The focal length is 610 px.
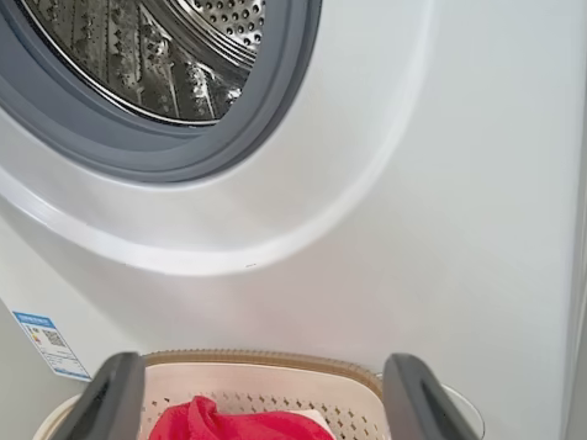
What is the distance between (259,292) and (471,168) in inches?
8.17

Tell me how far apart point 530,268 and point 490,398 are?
0.13m

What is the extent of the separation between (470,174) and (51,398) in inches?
24.56

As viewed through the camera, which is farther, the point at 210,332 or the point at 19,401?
the point at 19,401

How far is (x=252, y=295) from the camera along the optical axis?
508 millimetres

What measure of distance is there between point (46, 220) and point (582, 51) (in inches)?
17.98

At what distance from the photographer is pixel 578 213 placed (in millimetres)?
359

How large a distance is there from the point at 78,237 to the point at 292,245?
0.742 ft

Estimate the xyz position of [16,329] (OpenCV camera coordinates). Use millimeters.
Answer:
(-433, 168, 909)

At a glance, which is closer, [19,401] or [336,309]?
[336,309]

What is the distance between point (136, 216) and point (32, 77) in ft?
0.49

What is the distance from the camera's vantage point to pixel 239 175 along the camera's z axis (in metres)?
0.46

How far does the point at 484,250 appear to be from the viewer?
0.39 metres

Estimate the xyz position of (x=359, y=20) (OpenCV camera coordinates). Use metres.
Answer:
(0.035, -0.108, 0.362)

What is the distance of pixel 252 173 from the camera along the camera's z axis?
0.46 metres

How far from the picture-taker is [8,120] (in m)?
0.54

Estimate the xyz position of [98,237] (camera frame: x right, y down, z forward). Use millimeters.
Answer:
(-183, 15, 563)

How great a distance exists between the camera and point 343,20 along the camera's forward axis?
14.43 inches

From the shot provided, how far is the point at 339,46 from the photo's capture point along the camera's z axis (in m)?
0.38

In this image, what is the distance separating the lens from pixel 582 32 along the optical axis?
306 mm

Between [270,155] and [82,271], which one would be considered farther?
[82,271]
